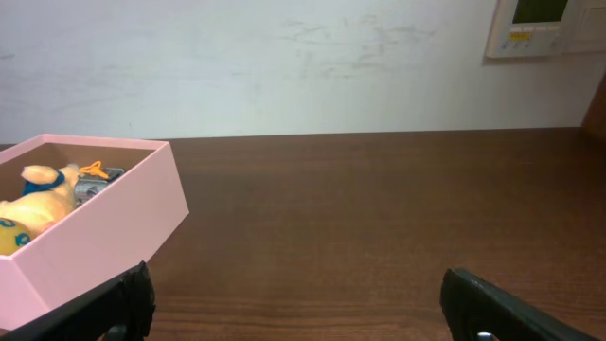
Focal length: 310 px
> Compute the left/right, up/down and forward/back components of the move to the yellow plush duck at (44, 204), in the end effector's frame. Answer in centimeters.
The gripper should go 27.9 centimeters left, 10.0 centimeters down and 21.1 centimeters forward.
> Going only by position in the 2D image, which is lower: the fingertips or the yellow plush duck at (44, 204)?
The fingertips are lower in the 2D image.
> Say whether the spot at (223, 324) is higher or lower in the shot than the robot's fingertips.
In the shot, the spot at (223, 324) appears lower than the robot's fingertips.
